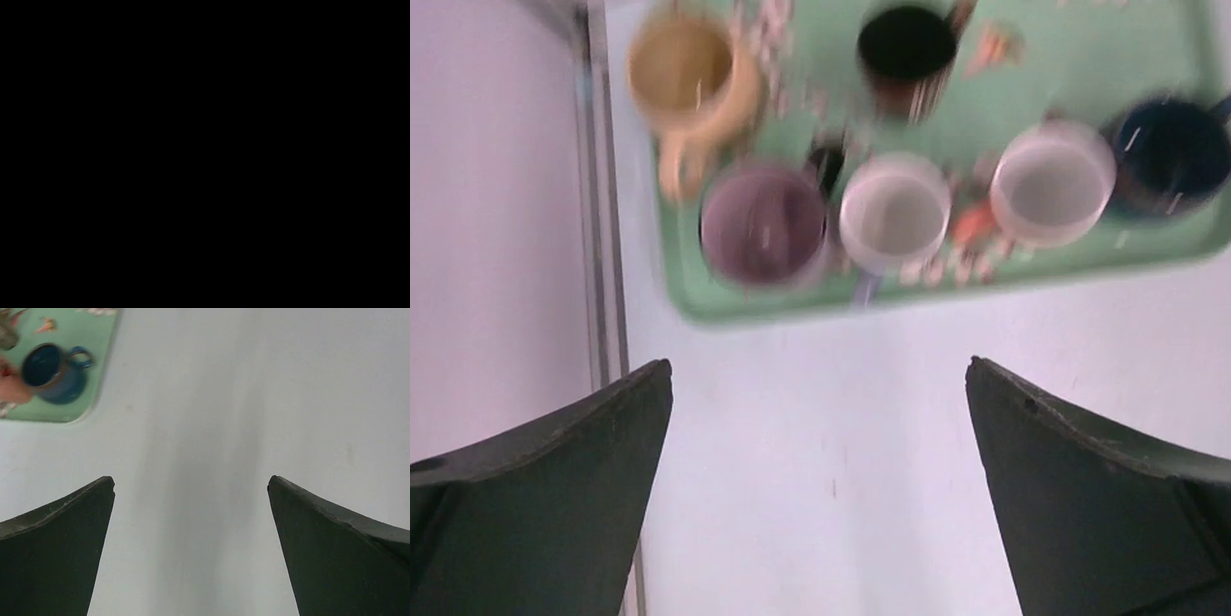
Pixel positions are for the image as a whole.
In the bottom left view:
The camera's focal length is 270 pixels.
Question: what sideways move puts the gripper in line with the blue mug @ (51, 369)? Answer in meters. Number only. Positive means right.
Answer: -0.228

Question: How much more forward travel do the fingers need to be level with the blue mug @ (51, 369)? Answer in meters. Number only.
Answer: 0.294

